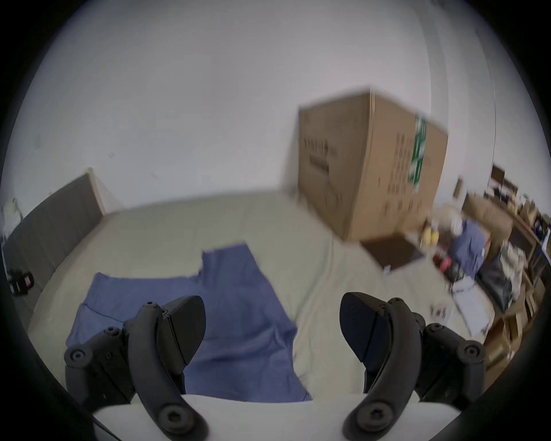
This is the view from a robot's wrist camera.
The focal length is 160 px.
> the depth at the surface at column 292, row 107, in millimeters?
812 millimeters
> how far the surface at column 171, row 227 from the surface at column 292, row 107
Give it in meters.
0.923 meters
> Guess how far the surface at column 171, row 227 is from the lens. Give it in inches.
26.2 inches
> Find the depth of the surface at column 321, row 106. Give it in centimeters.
51.5 centimeters
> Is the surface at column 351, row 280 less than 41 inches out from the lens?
Yes
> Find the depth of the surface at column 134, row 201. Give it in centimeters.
83.0 centimeters
